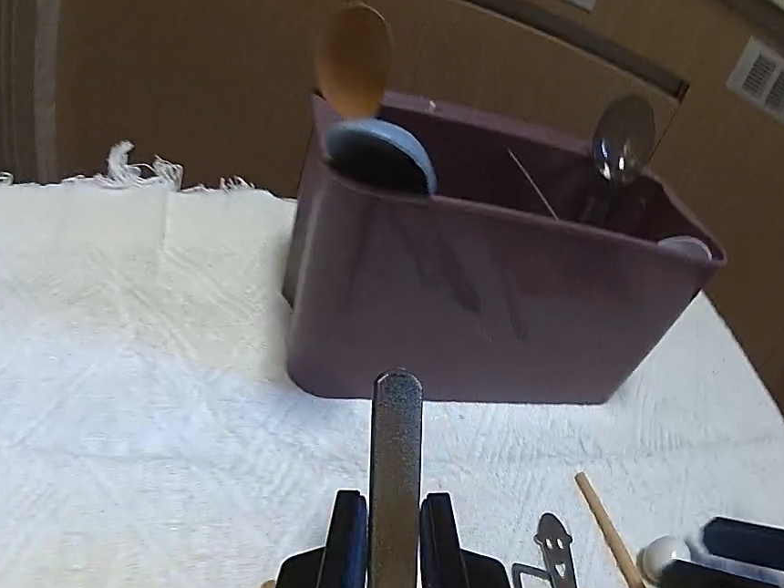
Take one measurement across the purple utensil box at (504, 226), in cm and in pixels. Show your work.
True size ≈ 13.5 cm
Opposite edges: (500, 401), (508, 119)
Size in pixels = √((508 - 500)² + (401 - 119)²) = 282 px
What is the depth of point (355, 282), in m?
0.196
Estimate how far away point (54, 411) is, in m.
0.194
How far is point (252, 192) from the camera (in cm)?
32.7
